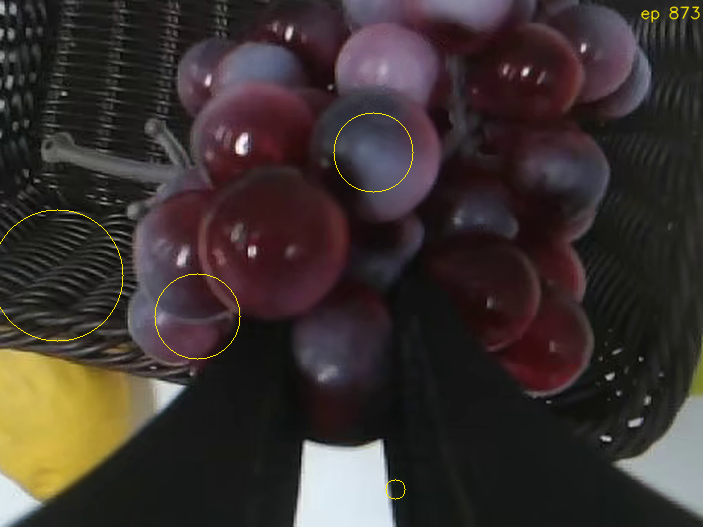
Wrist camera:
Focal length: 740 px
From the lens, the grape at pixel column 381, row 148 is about 3.9in away.
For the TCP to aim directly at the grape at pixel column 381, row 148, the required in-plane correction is 0.2in right and 1.4in up.
